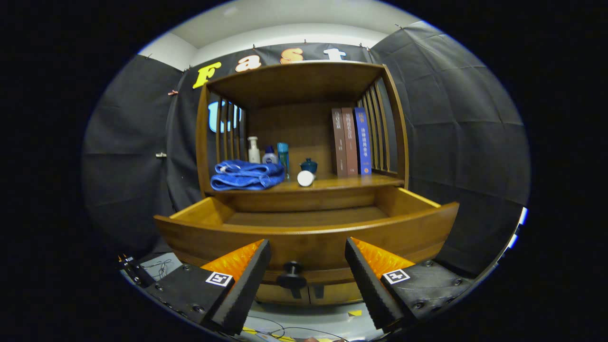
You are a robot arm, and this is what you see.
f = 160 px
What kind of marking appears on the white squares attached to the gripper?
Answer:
Black-and-white fiducial-style markers
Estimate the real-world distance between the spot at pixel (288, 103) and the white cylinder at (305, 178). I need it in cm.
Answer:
46.8 centimeters
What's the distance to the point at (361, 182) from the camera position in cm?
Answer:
37.9 centimeters
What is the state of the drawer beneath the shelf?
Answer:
Open
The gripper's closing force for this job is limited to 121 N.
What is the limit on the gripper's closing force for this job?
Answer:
121 N
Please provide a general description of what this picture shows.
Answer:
A fisheye view shows a two-jawed gripper in front of a wooden cabinet holding books, bottles and a blue cloth, with dark curtains behind it.
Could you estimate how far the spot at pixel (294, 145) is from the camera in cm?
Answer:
67.5 centimeters
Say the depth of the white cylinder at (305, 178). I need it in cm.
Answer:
37.9 centimeters
